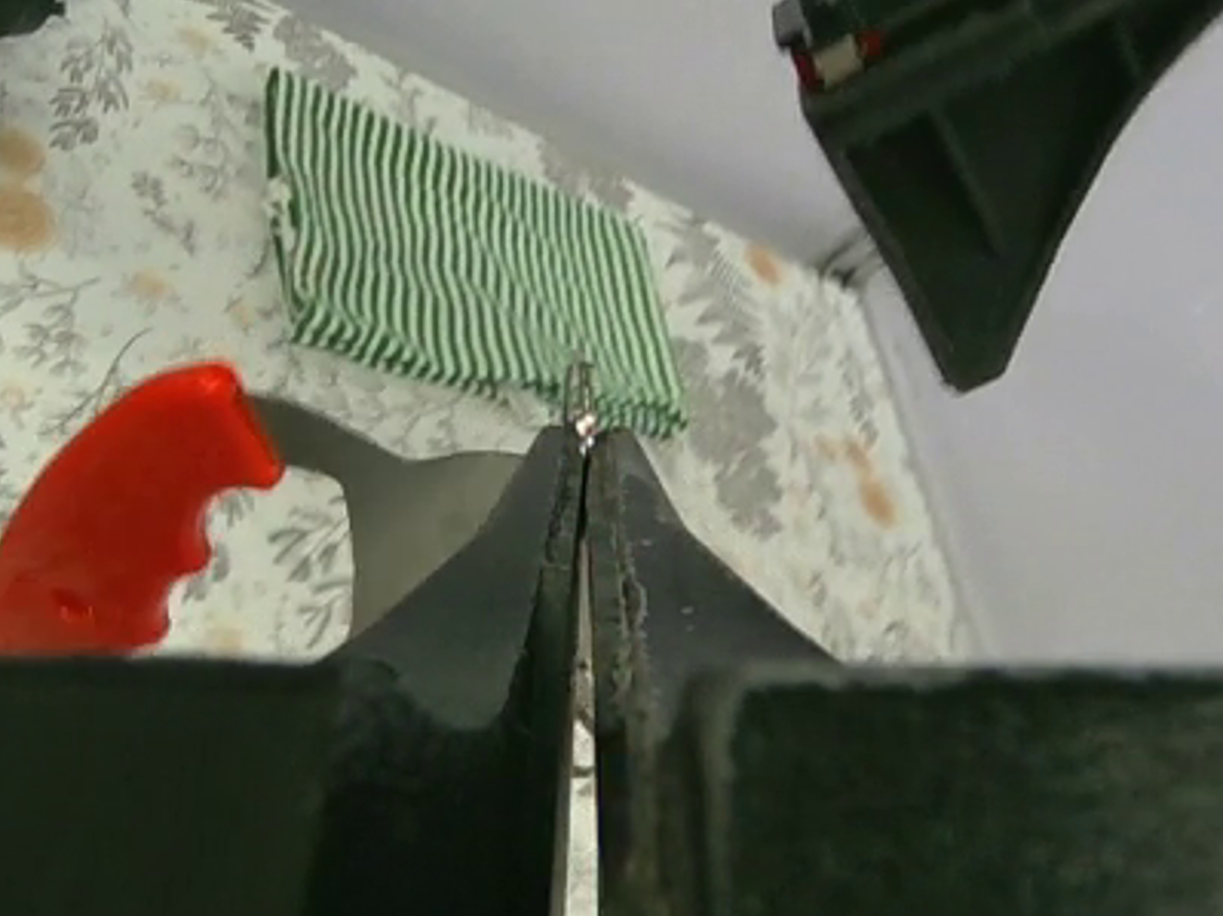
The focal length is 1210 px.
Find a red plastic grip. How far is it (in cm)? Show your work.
Location: (105, 534)
Opposite edges: (46, 467), (192, 574)
Apparent size = √((192 - 46)² + (574 - 467)²) = 181 px
Real size ≈ 2.5 cm
Depth = focal length · real size / apparent size = 1210 · 2.5 / 181 = 16.7 cm
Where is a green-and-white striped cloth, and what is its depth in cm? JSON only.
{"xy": [433, 264], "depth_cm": 69.3}
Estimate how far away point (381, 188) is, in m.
0.708
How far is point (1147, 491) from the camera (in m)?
0.814
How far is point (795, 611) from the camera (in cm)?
73.6
